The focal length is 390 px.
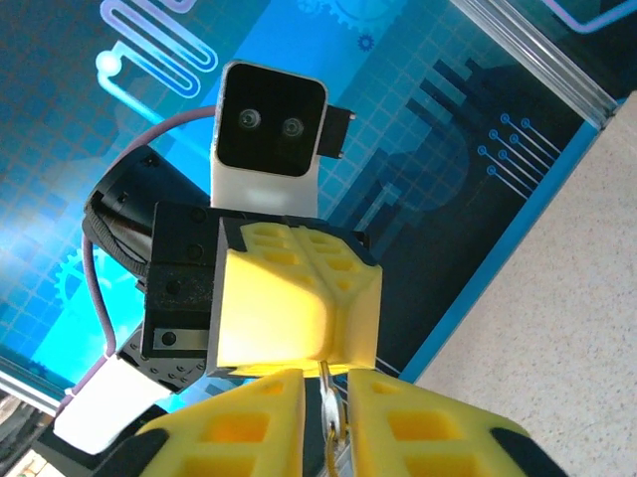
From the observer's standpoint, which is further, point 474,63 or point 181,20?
point 474,63

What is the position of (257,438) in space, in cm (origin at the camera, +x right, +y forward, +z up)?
(-1.1, 7.1, -3.6)

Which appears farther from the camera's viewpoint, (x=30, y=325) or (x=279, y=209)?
(x=30, y=325)

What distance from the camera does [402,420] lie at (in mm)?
71

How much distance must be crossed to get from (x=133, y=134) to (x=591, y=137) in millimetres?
848

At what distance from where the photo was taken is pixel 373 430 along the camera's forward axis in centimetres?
6.3

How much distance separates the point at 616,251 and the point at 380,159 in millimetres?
391

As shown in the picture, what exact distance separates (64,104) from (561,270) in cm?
83.9

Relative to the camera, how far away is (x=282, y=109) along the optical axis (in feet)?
0.515

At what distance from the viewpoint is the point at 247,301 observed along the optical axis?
107 mm

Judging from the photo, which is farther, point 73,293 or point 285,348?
point 73,293

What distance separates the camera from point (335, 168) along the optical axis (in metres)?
0.721

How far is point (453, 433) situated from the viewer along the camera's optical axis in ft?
0.210

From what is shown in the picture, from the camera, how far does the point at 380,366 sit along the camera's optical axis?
0.784m

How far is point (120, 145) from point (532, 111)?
76.4cm

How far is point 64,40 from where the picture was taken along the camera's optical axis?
640 mm

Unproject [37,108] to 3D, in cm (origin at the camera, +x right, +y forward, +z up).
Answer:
(-47.6, 65.0, 22.6)
